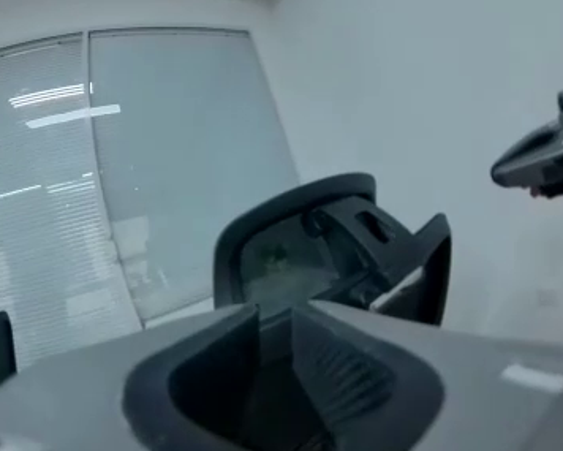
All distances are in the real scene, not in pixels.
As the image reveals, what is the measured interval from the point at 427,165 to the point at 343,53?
776 millimetres

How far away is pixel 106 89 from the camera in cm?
90.2

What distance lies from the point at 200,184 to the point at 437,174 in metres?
1.14

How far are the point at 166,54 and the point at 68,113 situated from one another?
63.1 cm

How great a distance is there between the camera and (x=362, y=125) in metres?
1.22

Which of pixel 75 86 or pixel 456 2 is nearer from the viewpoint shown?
pixel 456 2

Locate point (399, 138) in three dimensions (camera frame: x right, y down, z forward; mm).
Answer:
(591, -416, 1074)

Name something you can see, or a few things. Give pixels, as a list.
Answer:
- chair (329,246)

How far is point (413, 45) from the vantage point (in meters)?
0.82

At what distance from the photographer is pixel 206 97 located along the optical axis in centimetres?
116.9

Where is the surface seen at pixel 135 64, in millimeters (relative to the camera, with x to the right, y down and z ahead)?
(-790, -853, 968)

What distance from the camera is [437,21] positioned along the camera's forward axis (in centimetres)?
69.3

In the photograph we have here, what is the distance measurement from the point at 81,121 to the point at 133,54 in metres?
0.48

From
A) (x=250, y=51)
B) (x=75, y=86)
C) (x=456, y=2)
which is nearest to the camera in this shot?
(x=456, y=2)

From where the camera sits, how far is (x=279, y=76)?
4.574 ft

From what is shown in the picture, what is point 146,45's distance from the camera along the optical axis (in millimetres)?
990

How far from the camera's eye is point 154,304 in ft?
3.34

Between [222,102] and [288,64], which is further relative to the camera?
[288,64]
